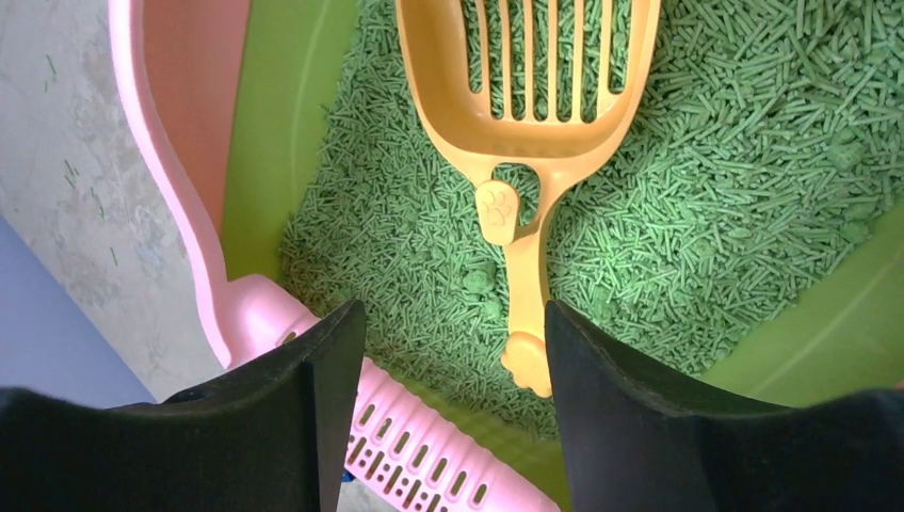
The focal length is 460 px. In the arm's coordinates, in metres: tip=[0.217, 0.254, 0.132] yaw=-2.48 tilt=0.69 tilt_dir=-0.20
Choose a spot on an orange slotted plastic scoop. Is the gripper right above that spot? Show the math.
Orange slotted plastic scoop: at (566, 148)
Where the gripper would land: (532, 244)
Gap right in the picture: about 0.011 m
Gap up in the picture: about 0.042 m
Picture right, in the arm's axes = (cos(yaw), sin(yaw)) = (cos(-2.48), sin(-2.48)) = (-0.789, -0.614)
Picture up, in the arm's axes = (-sin(yaw), cos(yaw)) = (0.614, -0.789)
Move = gap right * picture right + gap up * picture up = 0.011 * (-0.789, -0.614) + 0.042 * (0.614, -0.789) = (0.017, -0.040) m
Target = tip + move = (0.217, 0.254) + (0.017, -0.040) = (0.234, 0.214) m
Length of the move = sqrt(0.017^2 + (-0.040)^2) = 0.043 m
Lined up (within 0.02 m)? 0.043 >= 0.02, so no
